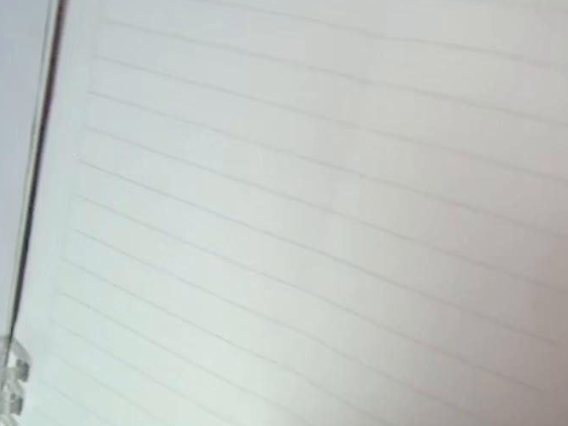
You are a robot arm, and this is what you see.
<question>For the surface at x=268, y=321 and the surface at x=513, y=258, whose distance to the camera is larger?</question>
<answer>The surface at x=268, y=321</answer>
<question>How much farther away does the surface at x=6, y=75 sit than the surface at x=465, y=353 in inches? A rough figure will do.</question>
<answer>3 inches</answer>
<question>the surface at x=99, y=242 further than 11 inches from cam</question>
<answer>No</answer>
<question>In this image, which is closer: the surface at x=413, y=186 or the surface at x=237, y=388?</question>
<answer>The surface at x=413, y=186</answer>
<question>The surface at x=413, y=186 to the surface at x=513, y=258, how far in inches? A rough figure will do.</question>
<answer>1 inch</answer>
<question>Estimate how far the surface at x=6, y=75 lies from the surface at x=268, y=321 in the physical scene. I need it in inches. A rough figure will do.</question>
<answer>4 inches</answer>
